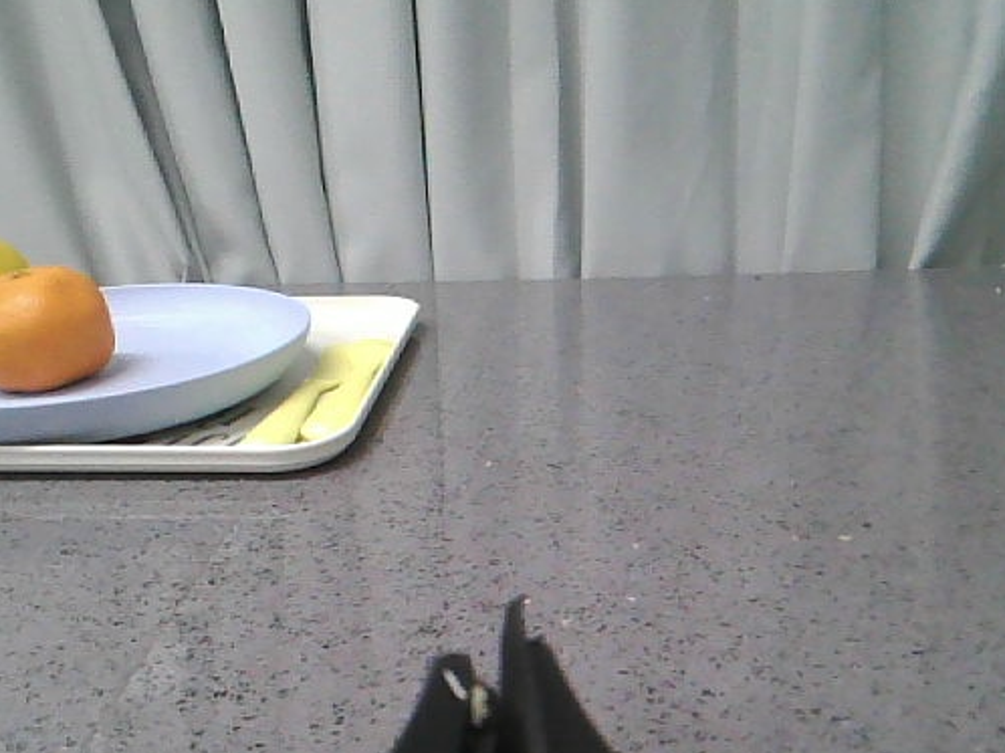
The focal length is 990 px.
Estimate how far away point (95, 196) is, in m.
0.771
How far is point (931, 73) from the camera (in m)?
0.689
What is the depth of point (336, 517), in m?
0.384
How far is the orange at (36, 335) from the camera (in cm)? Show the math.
Physical span ≈ 6.0 cm
Edges: (19, 272), (51, 388)
Span in pixels = √((51 − 19)² + (388 − 272)²) = 120 px
Depth = focal length × physical span ÷ span in pixels = 990 × 6.0 ÷ 120 = 49.5 cm
